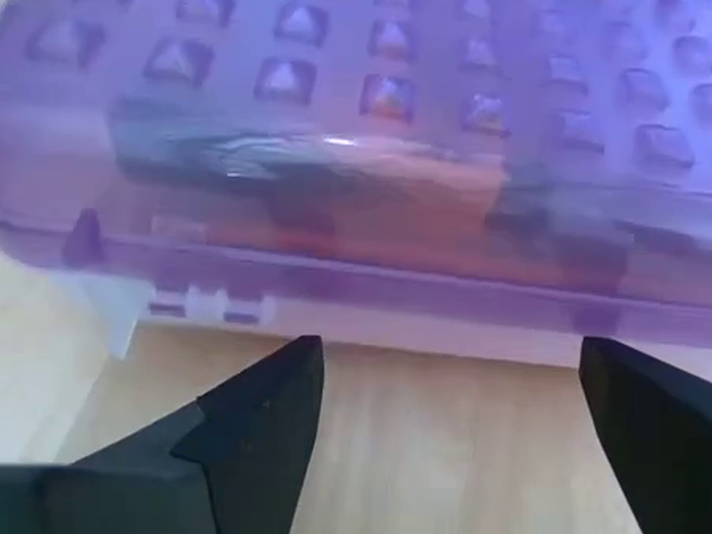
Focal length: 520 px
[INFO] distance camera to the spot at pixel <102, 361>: 128mm
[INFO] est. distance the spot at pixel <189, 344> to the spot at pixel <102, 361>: 20mm
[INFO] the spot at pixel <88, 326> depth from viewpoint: 132mm
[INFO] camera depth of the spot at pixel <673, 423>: 71mm
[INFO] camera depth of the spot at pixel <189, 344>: 133mm
